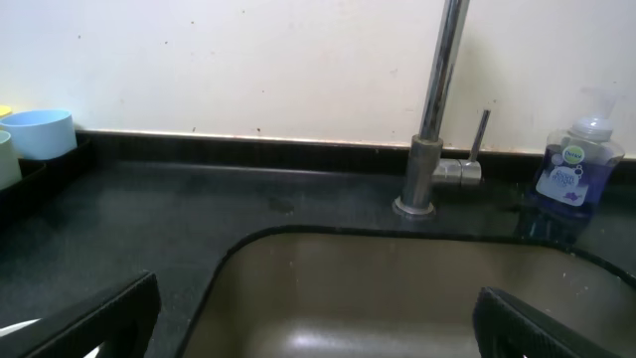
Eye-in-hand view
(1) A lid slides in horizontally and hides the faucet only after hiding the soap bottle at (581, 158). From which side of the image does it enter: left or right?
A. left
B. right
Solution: B
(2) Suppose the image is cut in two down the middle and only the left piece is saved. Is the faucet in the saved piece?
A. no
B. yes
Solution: A
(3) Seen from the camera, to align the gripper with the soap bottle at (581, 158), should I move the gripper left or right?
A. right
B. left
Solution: A
